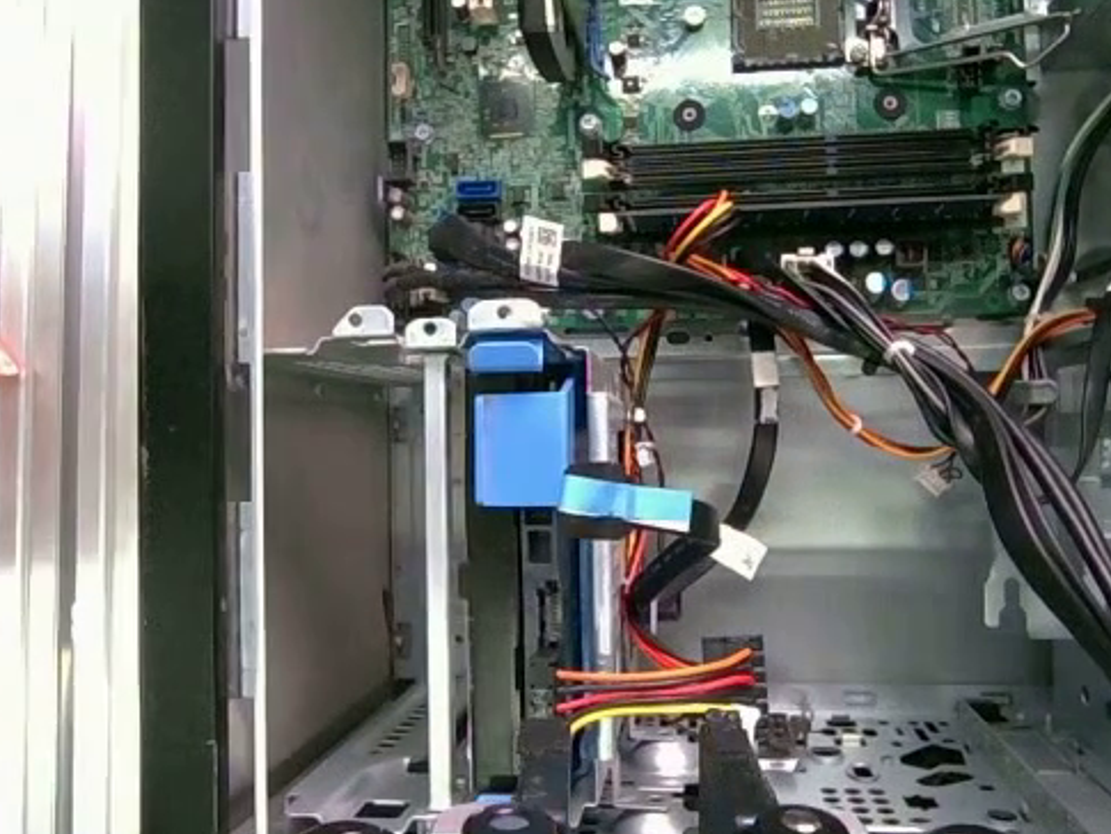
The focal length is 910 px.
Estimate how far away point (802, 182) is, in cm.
34.0
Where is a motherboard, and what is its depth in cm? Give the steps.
Location: (642, 26)
Edge pixels: (391, 77), (1028, 81)
Size in the image = sqrt((1028 - 391)^2 + (81 - 77)^2) = 637 px
True size: about 24.0 cm
Depth = focal length * true size / size in the image = 910 * 24.0 / 637 = 34.3 cm
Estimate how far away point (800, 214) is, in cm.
31.8
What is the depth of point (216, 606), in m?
0.203
